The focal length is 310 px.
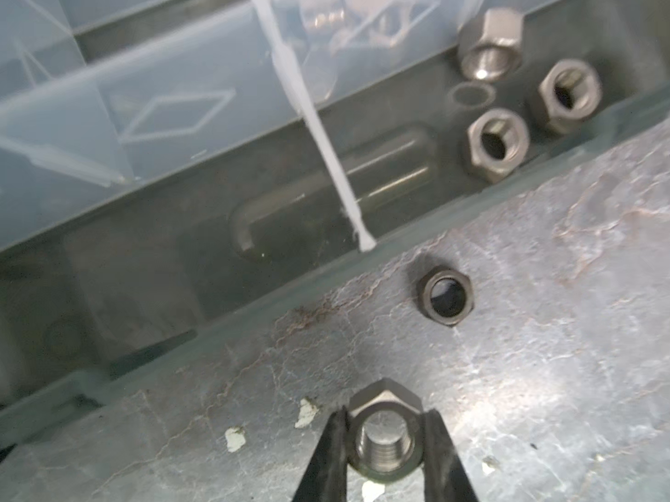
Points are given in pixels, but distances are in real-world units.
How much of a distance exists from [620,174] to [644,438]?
11.1cm

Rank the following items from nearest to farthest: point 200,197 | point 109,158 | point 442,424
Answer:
point 442,424 < point 109,158 < point 200,197

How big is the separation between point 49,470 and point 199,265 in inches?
3.64

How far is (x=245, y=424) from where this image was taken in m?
0.133

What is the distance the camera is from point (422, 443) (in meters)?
0.089

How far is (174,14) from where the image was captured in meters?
0.139

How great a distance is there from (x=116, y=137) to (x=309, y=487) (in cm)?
10.6

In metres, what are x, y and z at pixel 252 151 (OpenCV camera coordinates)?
(-0.033, -0.039, 0.136)

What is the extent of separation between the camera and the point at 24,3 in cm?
11.9

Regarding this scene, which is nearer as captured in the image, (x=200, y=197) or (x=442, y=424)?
(x=442, y=424)

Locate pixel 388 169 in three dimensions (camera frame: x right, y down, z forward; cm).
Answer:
(2.4, -3.2, 12.9)

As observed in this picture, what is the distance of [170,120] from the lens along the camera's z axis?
10.6 centimetres

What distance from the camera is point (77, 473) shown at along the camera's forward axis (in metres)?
0.139

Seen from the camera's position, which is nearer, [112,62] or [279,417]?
[112,62]

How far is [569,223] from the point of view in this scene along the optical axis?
0.122 meters

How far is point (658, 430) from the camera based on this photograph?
115mm

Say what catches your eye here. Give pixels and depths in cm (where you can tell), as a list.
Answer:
- silver hex nut (382, 447)
- tabletop (603, 359): 11.8 cm
- organizer box (134, 273): 13.9 cm

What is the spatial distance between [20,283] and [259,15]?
0.136 metres
